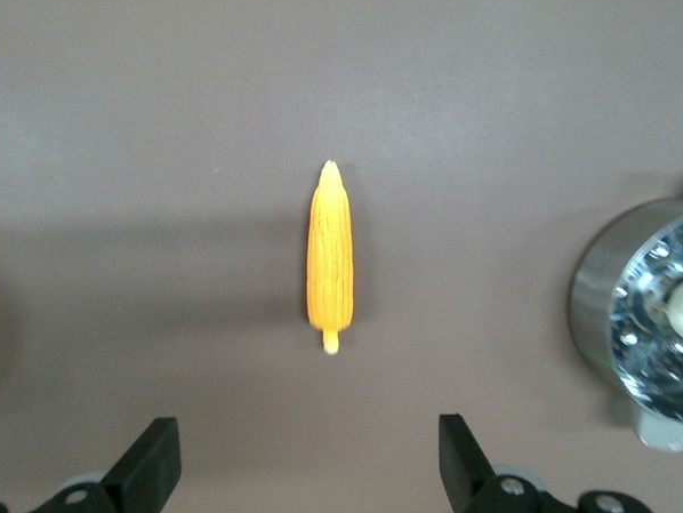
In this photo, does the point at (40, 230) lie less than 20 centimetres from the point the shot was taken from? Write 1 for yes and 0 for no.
0
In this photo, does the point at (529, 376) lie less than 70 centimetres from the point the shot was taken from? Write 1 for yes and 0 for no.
1
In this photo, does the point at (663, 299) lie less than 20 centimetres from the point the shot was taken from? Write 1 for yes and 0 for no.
0
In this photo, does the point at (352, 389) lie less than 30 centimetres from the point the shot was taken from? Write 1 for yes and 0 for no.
0
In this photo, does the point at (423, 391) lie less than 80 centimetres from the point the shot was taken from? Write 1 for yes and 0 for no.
1
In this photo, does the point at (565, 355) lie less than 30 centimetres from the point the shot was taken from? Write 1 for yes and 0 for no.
0
